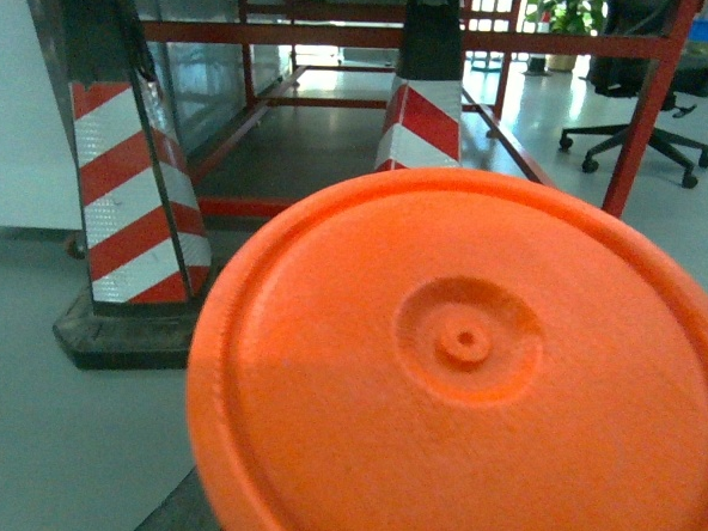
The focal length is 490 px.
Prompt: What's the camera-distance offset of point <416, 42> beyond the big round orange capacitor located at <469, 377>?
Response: It's 732mm deeper.

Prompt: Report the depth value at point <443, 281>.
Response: Depth: 85mm.

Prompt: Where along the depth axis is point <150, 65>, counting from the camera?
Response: The camera is 841mm from point <150, 65>.

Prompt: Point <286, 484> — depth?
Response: It's about 71mm away.

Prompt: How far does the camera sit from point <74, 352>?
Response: Point <74, 352> sits about 898mm away.

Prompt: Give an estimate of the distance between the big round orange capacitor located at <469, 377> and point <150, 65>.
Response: 923mm or so.

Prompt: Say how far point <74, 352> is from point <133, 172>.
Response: Roughly 355mm in a straight line.

